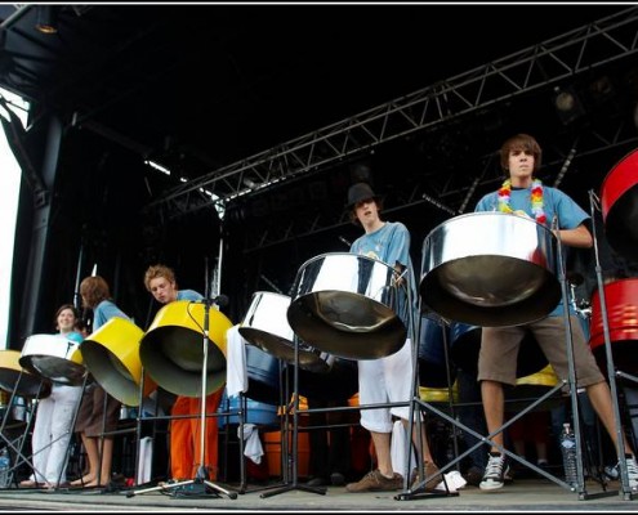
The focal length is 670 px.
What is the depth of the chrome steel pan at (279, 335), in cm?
225.0
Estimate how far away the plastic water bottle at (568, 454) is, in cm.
193.8
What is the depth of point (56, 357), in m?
3.03
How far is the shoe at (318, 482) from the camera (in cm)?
275.1
